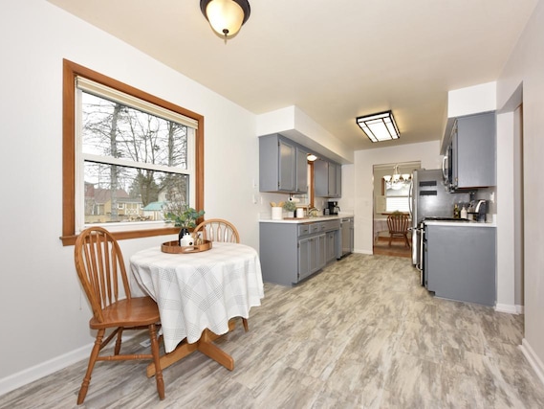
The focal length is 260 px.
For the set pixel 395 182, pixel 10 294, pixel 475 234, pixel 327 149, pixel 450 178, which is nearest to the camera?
pixel 10 294

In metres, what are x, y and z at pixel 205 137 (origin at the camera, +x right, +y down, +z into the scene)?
(-0.78, -0.78, 2.94)

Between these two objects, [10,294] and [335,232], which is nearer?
[10,294]

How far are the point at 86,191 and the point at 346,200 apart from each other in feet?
17.8

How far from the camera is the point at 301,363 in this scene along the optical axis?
5.91 feet

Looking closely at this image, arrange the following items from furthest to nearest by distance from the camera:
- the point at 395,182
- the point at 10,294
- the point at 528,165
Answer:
the point at 395,182 > the point at 528,165 > the point at 10,294

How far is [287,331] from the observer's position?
2256 mm

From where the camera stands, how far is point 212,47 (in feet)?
7.32

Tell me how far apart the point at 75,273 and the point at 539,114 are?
335cm

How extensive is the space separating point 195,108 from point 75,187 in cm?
150

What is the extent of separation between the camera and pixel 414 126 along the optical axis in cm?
449

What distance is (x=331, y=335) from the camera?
220 centimetres

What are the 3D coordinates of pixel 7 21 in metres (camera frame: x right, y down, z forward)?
(-1.63, -1.12, 1.51)

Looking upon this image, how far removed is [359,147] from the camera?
5891 millimetres

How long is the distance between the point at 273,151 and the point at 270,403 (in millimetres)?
2992

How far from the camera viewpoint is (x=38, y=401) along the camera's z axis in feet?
4.58

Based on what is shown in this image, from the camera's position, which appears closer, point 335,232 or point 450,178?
point 450,178

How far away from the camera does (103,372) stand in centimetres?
166

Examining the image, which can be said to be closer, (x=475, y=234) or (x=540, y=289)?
(x=540, y=289)

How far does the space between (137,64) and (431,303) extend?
3.89 metres

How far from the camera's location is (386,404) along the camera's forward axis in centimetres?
144

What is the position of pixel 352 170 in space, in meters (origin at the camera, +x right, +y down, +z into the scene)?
(1.94, -0.81, 6.29)

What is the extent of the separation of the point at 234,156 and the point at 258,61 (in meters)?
1.23
